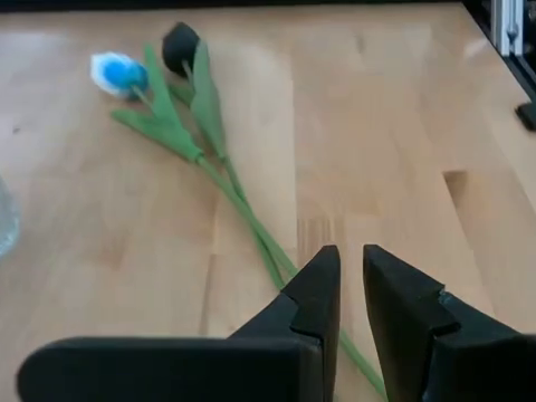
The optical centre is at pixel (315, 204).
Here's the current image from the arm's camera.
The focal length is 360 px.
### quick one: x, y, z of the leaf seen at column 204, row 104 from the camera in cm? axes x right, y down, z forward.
-7.6, -6.9, 25.0

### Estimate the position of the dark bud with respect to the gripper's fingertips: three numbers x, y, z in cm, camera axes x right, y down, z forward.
-11.3, -14.7, 17.0

